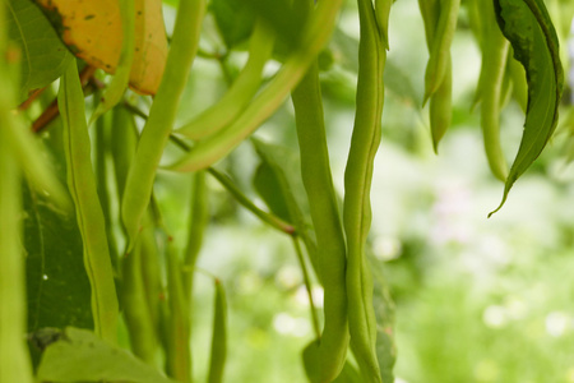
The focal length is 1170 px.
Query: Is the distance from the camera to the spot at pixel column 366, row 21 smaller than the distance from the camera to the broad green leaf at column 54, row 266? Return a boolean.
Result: True
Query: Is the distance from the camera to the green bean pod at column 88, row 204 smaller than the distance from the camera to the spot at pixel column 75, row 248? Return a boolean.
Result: True
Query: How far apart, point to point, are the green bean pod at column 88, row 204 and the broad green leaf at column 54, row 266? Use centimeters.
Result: 14.5 cm.
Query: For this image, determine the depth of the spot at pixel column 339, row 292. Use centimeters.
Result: 61.6 cm.
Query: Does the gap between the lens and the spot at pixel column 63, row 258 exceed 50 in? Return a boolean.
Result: False
